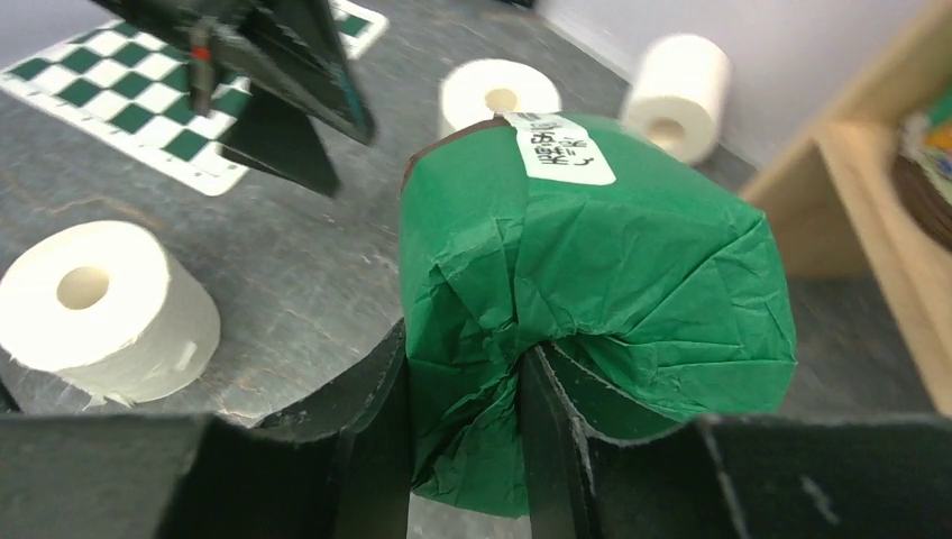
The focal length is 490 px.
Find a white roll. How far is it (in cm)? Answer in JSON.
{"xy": [110, 322], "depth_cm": 32.2}
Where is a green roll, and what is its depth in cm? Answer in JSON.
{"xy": [625, 270], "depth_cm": 11.3}
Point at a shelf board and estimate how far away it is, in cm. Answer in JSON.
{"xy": [911, 263], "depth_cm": 26.2}
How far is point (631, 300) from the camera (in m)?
0.12
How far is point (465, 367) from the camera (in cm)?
11.6
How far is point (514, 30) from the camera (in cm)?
65.2
